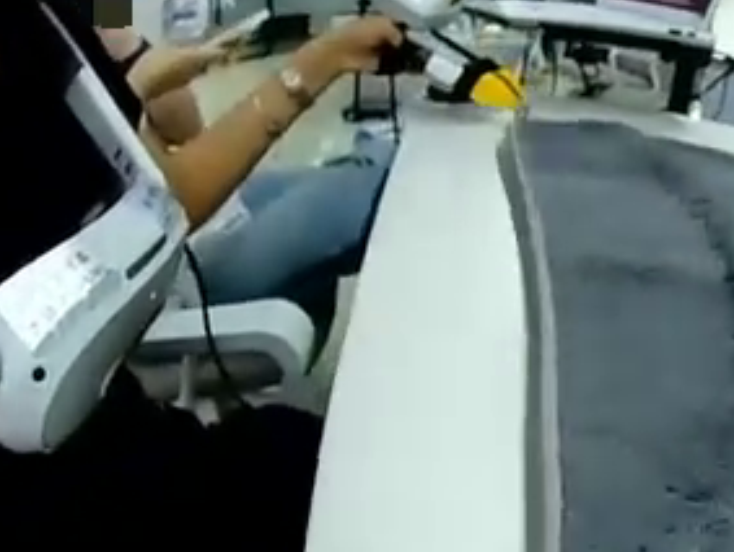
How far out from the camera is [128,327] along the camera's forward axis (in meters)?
0.240

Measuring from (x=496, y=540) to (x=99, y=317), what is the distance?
184 millimetres

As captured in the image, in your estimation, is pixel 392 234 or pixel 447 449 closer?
pixel 447 449

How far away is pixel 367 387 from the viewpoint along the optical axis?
19.9 centimetres

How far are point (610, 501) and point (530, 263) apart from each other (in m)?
0.149

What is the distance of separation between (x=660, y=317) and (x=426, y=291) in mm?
109

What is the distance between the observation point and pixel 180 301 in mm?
676

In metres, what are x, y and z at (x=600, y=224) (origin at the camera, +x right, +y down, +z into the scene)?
(0.138, -0.035, 0.311)

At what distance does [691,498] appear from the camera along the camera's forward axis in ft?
0.442

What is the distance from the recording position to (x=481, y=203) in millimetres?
351

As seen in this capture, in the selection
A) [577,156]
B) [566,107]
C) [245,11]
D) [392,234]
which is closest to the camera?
[392,234]

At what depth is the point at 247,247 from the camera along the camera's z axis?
687 mm

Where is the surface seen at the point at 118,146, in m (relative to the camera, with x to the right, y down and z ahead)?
(-0.154, -0.084, 0.304)

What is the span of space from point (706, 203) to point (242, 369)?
50.6cm

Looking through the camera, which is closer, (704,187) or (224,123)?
(704,187)

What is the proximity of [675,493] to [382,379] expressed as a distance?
0.111 meters

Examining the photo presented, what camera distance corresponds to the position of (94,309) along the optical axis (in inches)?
8.64

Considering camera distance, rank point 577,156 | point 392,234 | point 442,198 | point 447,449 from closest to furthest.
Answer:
point 447,449, point 392,234, point 442,198, point 577,156

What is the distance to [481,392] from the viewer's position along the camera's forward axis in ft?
0.629

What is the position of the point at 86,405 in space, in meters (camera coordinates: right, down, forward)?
(-0.127, 0.047, 0.216)

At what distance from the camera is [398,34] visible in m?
0.515

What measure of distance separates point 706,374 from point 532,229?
0.136 metres

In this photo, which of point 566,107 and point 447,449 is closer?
point 447,449
